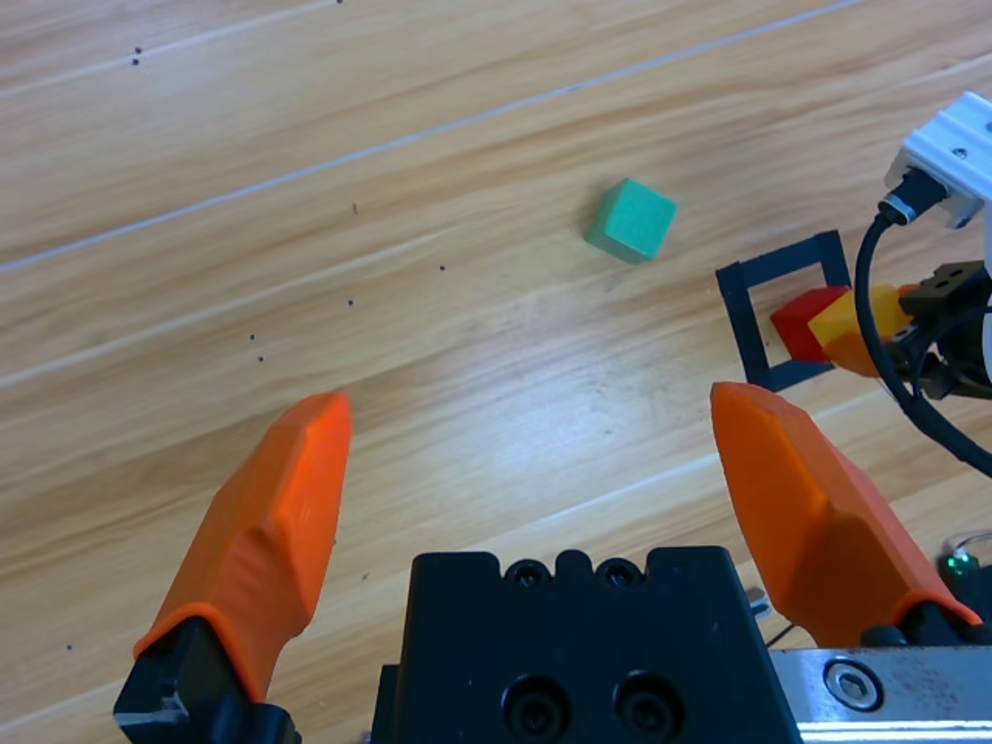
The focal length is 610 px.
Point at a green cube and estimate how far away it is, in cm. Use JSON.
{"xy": [630, 219], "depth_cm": 39.4}
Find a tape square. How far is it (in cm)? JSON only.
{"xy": [743, 309], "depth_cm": 45.2}
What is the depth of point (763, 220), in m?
0.45
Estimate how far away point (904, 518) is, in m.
0.48
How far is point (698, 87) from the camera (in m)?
0.43
